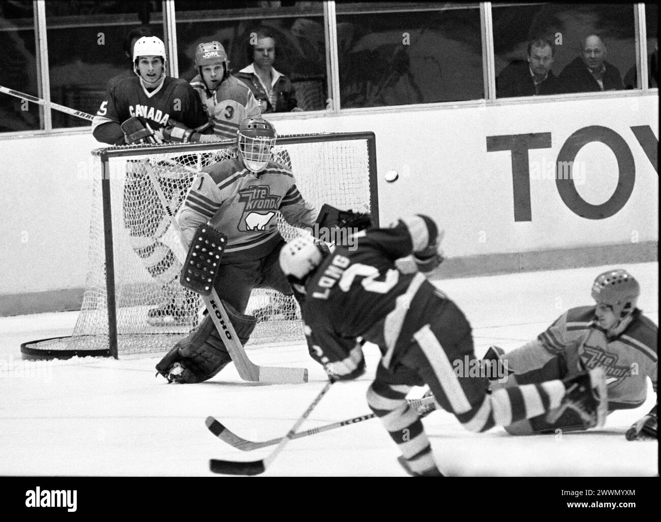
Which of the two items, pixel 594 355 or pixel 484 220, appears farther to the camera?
pixel 484 220

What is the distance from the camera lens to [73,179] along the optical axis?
14.1m

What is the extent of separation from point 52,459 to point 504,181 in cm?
789

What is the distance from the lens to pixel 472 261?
15.2m

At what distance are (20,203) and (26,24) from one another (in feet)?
3.40

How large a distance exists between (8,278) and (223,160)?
273 centimetres

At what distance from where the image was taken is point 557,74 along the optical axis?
15336mm

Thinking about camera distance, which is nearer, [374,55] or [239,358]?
[239,358]

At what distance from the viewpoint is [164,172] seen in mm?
12047

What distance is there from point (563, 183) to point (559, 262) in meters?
0.50

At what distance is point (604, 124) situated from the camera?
15336mm

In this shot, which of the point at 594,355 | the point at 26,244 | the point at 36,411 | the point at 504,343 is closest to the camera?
the point at 594,355

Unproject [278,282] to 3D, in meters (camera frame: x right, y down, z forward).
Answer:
(-0.22, 0.09, 10.35)

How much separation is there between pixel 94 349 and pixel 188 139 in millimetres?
1138

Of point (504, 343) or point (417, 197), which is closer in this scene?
point (504, 343)

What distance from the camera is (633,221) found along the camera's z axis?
15328 mm

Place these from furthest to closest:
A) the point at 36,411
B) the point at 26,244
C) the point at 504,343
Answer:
the point at 26,244
the point at 504,343
the point at 36,411

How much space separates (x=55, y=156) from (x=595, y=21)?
361 centimetres

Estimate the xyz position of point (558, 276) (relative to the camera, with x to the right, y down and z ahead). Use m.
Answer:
(1.39, 0.10, 14.73)

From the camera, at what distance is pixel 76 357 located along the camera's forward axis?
11.4m

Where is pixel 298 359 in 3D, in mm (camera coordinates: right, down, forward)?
(-148, 452, 11070)

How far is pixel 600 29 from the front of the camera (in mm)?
15242

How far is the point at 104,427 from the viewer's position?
848 centimetres
